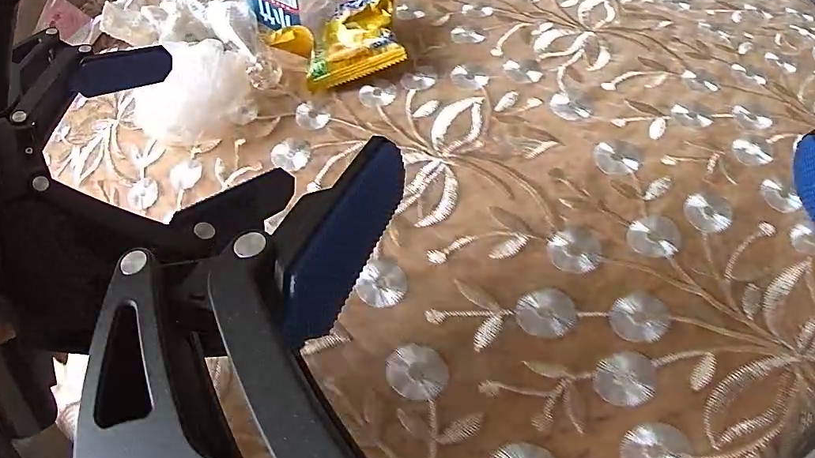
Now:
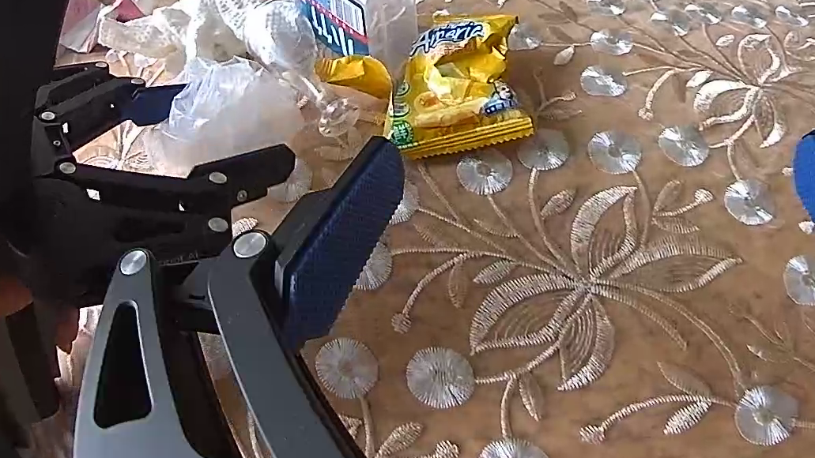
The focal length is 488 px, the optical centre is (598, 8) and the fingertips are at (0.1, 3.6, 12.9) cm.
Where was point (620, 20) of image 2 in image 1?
out of view
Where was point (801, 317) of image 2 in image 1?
[608, 183]
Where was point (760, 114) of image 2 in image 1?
[589, 49]
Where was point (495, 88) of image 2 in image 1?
[381, 32]
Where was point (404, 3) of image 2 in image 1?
out of view
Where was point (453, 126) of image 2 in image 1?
[352, 58]
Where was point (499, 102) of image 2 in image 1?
[383, 39]
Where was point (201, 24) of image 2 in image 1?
[177, 17]
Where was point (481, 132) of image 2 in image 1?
[371, 61]
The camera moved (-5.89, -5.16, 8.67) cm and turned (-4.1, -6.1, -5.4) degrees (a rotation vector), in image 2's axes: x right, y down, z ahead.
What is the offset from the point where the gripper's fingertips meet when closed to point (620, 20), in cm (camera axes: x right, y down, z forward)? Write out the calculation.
In image 1: out of view, so can't triangulate
Depth: about 30.5 cm
Right of the camera = (x - centre x) * depth / focal length = (620 - 598) * 30.5 / 488 = 1.4 cm
Down from the camera = (y - centre y) * depth / focal length = (20 - 8) * 30.5 / 488 = 0.8 cm
From the fingertips = (right, down, depth) - fingertips = (1.4, 0.8, 30.5) - (0.1, 3.6, 12.9) = (1.3, -2.8, 17.6) cm
Is that point where the fingertips would close? no
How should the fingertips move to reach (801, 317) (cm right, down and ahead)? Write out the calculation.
In image 1: (608, 183)
Lens distortion: too large to triangulate
Depth: about 15.4 cm
Right of the camera: about 8.1 cm
Down from the camera: about 12.5 cm
From the fingertips = (right, down, depth) - fingertips = (8.1, 12.5, 15.4) - (0.1, 3.6, 12.9) = (8.0, 8.9, 2.5) cm
Is that point where the fingertips would close? no
